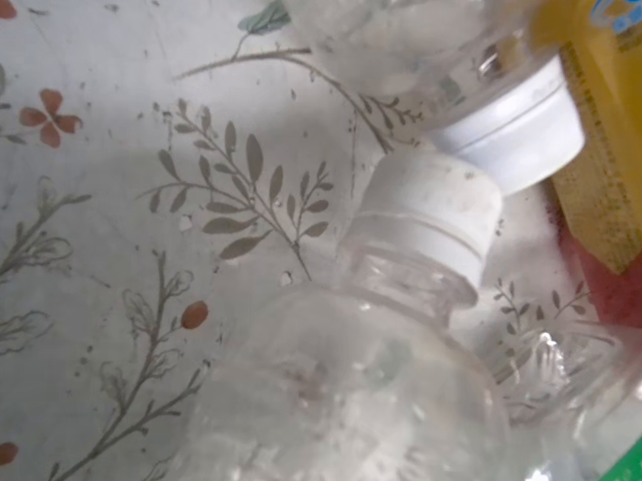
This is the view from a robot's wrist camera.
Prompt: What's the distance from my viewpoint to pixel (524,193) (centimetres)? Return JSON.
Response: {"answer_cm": 16.8}

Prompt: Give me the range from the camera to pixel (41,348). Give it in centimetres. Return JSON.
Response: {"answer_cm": 9.8}

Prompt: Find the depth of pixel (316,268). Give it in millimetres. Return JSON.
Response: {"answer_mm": 130}

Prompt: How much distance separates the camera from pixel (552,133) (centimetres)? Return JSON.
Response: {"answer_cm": 10.9}

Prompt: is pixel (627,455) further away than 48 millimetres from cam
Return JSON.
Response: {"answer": true}

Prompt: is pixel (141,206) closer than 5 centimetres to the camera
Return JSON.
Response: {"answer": false}

